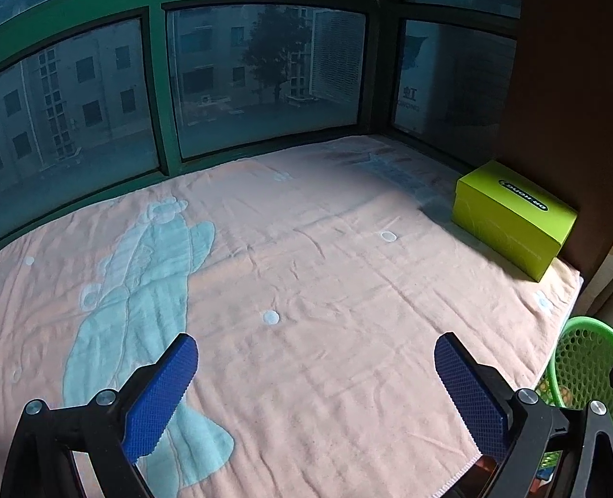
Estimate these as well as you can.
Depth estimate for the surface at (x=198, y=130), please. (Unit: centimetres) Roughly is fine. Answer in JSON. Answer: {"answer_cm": 64}
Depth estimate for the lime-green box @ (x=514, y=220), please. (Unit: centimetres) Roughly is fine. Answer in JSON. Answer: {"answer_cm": 37}
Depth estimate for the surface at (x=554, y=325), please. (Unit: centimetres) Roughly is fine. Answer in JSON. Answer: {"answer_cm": 30}
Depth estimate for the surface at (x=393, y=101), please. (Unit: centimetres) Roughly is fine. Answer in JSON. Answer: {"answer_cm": 84}
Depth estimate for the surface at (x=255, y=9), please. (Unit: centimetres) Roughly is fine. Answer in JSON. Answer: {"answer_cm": 52}
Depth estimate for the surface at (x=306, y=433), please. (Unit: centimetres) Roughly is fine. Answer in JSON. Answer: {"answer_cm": 23}
